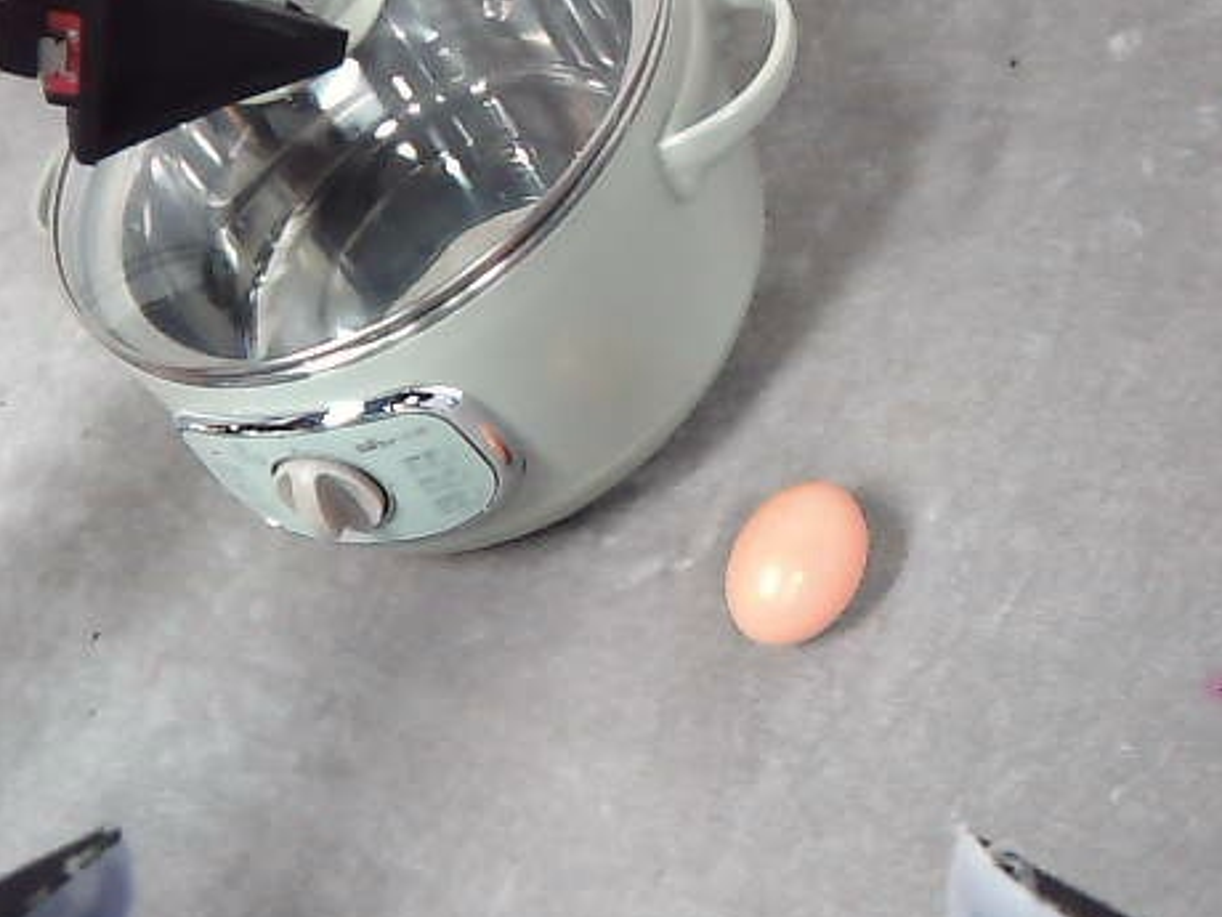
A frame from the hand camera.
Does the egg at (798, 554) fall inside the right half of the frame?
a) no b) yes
b
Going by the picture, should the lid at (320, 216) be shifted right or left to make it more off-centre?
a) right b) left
b
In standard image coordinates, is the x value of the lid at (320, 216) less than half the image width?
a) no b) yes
b
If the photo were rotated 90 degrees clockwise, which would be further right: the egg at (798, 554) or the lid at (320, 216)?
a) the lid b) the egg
a
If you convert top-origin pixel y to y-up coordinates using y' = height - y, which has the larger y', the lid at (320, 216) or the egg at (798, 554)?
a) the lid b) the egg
a
